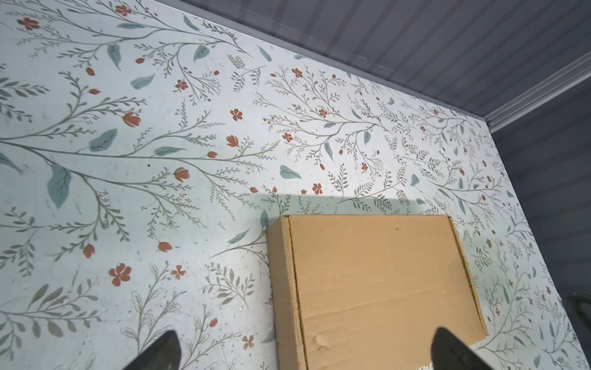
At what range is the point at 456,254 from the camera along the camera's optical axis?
355 millimetres

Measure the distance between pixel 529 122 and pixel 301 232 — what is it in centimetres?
80.6

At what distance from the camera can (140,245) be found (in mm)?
239

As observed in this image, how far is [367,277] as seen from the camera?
272mm

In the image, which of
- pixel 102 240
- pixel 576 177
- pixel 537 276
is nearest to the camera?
pixel 102 240

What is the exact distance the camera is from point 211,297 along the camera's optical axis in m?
0.246

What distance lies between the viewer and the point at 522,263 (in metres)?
0.520

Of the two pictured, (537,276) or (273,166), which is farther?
(537,276)

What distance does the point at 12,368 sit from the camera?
17.7 cm

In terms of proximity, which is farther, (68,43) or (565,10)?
(565,10)

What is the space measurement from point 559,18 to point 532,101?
0.245 m

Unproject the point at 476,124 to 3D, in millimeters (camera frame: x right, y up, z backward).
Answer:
(490, 150, -675)

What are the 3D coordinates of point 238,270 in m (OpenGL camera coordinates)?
(-0.060, -0.085, -0.268)

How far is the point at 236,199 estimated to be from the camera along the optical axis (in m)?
0.298

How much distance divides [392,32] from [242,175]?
15.70 inches

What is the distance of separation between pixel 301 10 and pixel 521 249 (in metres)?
0.646

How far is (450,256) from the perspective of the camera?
1.137 feet

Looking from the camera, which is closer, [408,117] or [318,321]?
[318,321]

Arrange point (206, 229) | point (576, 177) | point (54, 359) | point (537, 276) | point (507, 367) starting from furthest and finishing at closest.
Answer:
point (576, 177), point (537, 276), point (507, 367), point (206, 229), point (54, 359)

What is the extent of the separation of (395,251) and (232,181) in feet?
0.695

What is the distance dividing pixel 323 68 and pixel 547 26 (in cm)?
47.0

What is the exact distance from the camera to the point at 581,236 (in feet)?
1.877

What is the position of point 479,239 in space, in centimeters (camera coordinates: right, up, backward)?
(36.4, -10.2, -48.4)
